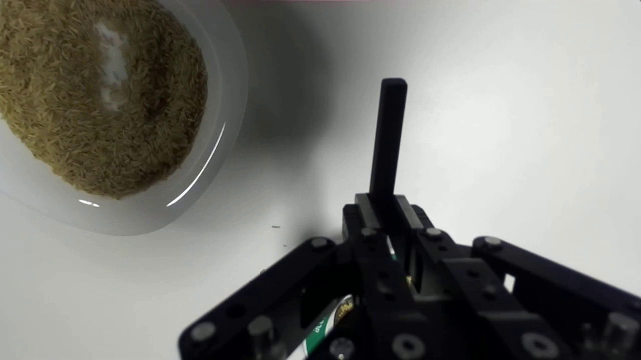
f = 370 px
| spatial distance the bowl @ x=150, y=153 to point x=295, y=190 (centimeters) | 11.9 |
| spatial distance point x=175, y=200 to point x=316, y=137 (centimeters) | 12.6 |
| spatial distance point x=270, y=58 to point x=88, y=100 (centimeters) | 14.5 |
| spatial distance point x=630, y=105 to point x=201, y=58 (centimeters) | 34.7 |
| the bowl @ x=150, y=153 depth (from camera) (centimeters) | 28.1 |
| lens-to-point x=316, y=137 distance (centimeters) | 30.4 |
